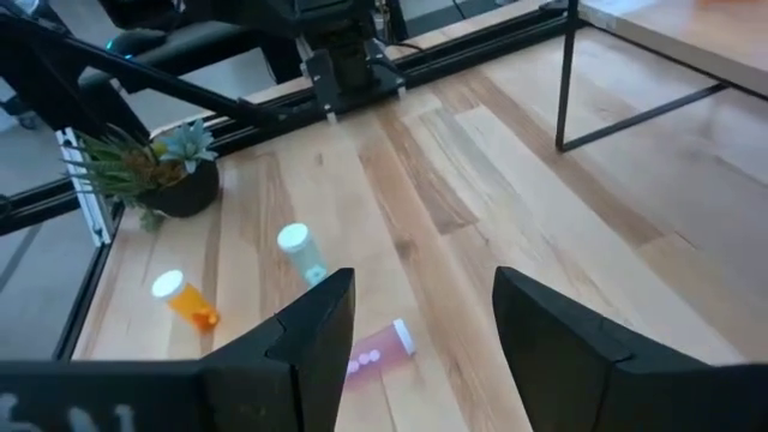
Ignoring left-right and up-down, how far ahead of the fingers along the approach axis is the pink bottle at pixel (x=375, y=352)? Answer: 14.1 cm
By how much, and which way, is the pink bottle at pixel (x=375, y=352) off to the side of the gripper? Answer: left: 2.2 cm
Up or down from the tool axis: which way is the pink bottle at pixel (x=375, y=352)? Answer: down
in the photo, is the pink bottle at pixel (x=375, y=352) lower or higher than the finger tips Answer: lower
